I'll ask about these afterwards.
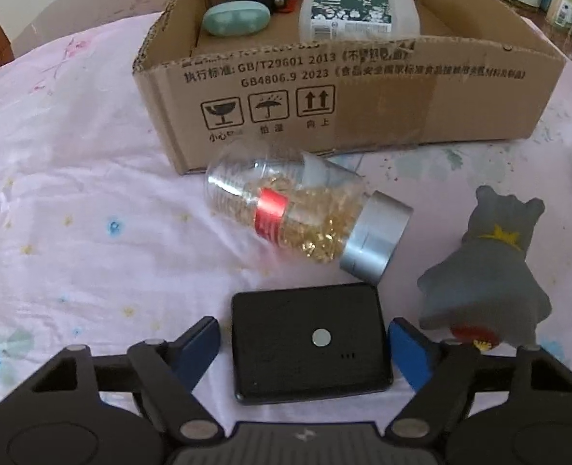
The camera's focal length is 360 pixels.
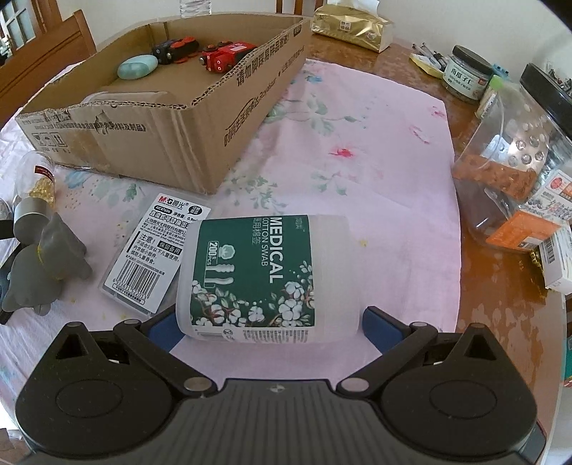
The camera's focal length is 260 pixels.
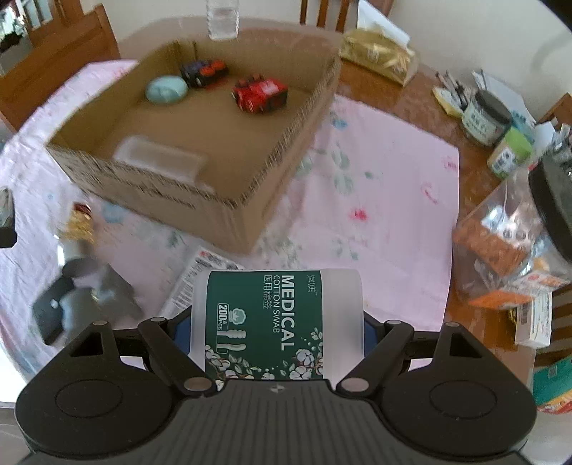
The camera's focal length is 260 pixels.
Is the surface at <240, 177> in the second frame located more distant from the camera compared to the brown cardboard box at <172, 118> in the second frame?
Yes.
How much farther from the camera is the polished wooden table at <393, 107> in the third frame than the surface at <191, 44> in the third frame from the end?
7.1 centimetres.
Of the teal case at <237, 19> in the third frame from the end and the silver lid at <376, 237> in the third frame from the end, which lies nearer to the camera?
The silver lid.
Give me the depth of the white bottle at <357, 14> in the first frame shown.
20.5 centimetres.
